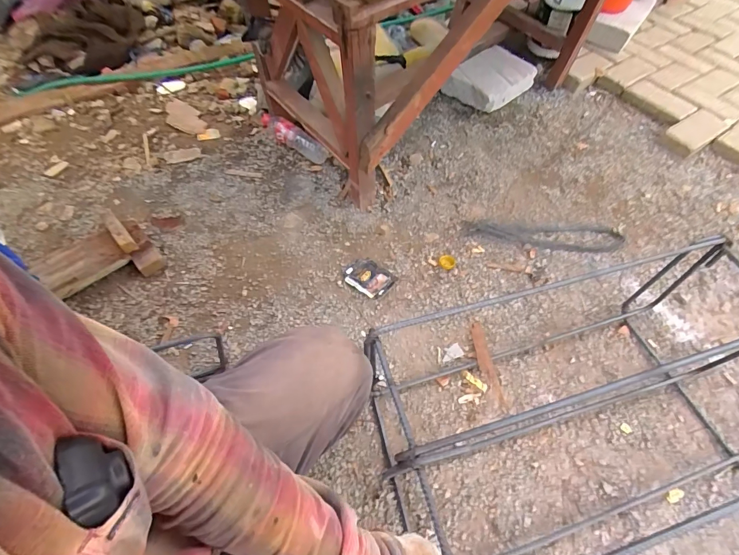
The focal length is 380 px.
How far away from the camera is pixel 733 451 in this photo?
706 millimetres

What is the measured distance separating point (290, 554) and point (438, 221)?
32.60 inches

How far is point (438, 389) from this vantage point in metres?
0.785

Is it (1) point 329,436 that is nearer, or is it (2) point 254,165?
(1) point 329,436

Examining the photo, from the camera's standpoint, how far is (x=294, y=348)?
558 mm

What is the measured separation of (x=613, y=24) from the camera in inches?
45.86

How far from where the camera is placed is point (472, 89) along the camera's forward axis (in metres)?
1.160

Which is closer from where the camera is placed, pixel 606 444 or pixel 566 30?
pixel 606 444

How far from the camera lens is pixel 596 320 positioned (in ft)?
2.855

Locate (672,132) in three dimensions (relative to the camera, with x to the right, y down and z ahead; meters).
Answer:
(0.866, -0.415, 1.094)

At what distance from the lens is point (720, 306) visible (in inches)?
34.02

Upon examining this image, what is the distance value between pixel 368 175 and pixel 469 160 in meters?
0.395

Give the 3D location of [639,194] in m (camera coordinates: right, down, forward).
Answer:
(0.731, -0.224, 1.037)

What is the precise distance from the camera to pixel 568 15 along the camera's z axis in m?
1.135

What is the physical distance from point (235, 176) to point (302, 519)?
3.030 ft

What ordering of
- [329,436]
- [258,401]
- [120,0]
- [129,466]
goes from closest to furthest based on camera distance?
[129,466]
[258,401]
[329,436]
[120,0]

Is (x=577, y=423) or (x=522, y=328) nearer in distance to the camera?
(x=577, y=423)

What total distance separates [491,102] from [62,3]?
147.8 cm

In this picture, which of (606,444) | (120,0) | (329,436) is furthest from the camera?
(120,0)

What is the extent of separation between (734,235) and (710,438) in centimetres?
53.3

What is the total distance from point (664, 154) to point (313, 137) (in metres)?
0.993

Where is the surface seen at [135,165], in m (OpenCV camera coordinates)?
(-0.641, -0.305, 1.048)

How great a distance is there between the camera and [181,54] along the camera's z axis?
1.378m
